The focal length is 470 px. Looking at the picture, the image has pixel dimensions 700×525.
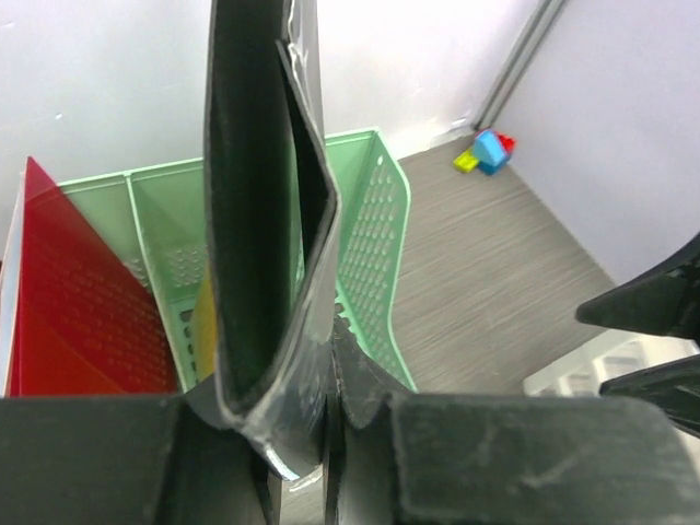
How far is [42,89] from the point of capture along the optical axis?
42.9cm

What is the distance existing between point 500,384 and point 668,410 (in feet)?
1.29

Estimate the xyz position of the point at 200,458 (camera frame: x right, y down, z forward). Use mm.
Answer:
(-14, 19, 43)

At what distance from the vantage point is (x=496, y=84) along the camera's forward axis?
34.40 inches

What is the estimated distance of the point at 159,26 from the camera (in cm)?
44.8

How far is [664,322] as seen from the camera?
354 millimetres

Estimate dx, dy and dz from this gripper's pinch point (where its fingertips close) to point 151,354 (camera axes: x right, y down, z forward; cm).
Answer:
(-19.8, 8.1, 34.3)

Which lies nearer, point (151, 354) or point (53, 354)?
point (53, 354)

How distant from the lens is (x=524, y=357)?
0.69m

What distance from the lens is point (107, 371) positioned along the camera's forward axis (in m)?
0.38

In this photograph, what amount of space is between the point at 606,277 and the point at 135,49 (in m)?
0.75

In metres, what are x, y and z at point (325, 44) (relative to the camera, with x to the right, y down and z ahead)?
(-0.031, -0.270, 0.584)

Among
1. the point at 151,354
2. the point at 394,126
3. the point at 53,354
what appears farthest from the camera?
the point at 394,126

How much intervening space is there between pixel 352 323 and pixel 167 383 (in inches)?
10.06

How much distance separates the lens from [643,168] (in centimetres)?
73.8

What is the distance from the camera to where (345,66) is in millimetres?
632

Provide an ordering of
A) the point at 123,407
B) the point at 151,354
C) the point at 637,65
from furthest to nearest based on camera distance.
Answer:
the point at 637,65, the point at 151,354, the point at 123,407

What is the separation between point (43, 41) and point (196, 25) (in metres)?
0.14

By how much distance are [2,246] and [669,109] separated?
898 millimetres

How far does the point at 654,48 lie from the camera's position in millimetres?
667

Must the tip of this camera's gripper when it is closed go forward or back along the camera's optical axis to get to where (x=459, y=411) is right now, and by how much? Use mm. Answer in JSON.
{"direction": "back", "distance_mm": 114}

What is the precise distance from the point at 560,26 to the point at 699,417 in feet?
2.21

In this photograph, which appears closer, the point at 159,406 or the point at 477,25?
the point at 159,406

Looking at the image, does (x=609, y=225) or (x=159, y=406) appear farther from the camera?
(x=609, y=225)

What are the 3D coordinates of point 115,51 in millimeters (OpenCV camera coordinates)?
(-230, -207, 442)

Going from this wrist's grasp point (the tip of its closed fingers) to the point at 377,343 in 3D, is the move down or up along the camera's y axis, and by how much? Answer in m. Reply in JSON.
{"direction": "down", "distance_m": 0.085}

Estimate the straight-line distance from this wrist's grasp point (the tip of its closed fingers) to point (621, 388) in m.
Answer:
0.23
